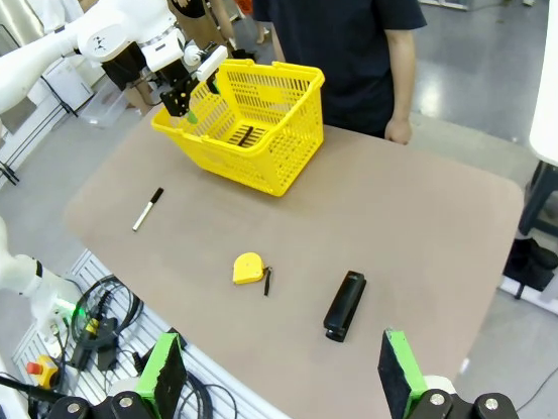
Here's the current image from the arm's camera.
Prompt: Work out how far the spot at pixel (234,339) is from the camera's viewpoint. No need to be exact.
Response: The spot at pixel (234,339) has a depth from the camera of 642 millimetres.

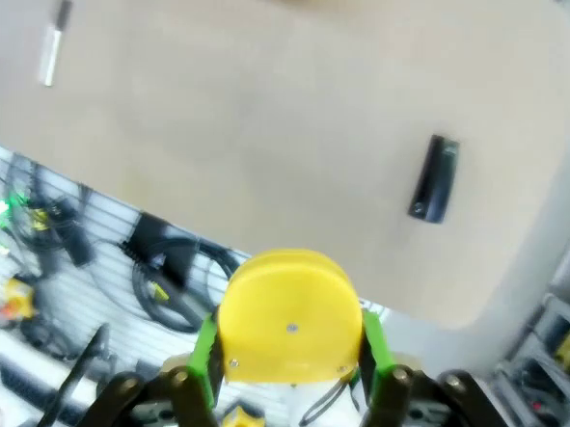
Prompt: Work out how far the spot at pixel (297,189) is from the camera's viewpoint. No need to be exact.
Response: The spot at pixel (297,189) has a depth from the camera of 471 millimetres.

